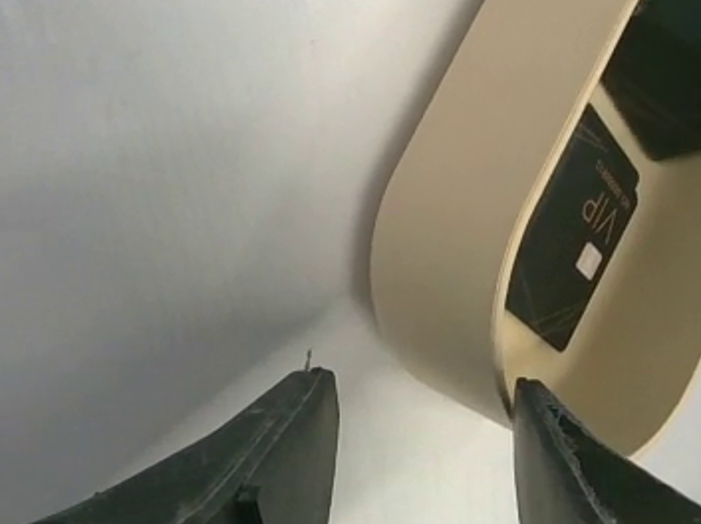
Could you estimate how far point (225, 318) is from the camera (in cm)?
15.6

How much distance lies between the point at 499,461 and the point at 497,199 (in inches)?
4.42

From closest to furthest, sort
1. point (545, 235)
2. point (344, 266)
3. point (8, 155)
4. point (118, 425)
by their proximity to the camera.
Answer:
point (8, 155) < point (118, 425) < point (344, 266) < point (545, 235)

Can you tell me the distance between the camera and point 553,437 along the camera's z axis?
10.4 centimetres

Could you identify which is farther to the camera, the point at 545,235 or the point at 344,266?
the point at 545,235

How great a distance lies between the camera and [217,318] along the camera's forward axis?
155 millimetres

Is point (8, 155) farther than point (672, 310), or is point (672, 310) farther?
point (672, 310)

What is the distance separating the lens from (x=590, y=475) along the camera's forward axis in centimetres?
9.0

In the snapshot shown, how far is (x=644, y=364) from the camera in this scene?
0.212m

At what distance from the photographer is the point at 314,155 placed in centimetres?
16.0

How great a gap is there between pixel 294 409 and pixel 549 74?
81 mm

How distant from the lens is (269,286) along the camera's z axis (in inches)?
6.31

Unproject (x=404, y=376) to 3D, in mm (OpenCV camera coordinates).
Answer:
(13, 28, 193)

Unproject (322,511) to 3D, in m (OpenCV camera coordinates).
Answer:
(-0.005, 0.042, 0.132)

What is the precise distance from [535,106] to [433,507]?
119 millimetres

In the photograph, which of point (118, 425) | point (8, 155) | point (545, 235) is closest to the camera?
point (8, 155)

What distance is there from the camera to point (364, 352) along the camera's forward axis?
0.182 m

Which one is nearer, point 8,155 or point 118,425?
point 8,155

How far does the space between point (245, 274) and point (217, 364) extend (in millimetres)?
19

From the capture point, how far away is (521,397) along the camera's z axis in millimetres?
126

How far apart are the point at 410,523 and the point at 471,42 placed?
126mm

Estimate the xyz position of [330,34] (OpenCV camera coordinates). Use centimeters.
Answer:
(-0.4, -4.4, 15.5)

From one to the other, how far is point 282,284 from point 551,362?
9.6 centimetres
